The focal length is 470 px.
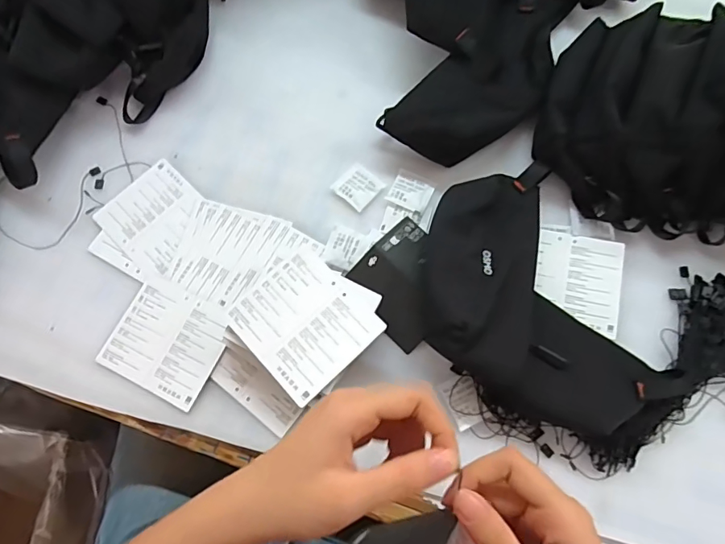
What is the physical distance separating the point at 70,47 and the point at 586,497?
2.035ft

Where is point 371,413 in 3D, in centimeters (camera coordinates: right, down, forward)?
(0.5, 7.3, 24.5)

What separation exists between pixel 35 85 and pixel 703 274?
0.661 meters

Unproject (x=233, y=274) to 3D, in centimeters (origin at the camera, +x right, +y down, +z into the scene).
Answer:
(-12.1, 0.2, 44.2)

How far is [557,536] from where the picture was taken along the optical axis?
0.241 m

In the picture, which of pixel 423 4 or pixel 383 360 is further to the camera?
pixel 423 4

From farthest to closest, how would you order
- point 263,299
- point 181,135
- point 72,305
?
point 181,135, point 72,305, point 263,299

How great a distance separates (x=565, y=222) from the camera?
449 millimetres

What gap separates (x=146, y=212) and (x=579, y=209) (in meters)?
0.424

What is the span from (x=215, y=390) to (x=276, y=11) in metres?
0.436

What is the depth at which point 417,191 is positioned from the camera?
46.3 centimetres

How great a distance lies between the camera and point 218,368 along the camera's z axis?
1.355ft

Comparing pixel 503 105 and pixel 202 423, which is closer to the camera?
pixel 202 423

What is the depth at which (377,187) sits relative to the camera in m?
0.467

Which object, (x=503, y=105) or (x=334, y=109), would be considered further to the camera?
(x=334, y=109)

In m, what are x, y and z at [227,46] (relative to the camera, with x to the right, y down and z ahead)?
(-0.153, -0.257, 0.535)

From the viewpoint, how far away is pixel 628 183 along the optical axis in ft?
1.372

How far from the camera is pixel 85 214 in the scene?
1.548 ft

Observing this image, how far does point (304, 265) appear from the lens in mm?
394

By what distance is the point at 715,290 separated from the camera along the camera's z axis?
0.411 metres

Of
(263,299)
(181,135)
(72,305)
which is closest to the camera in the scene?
(263,299)

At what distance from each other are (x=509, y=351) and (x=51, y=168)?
47.4cm

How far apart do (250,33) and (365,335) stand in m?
0.391
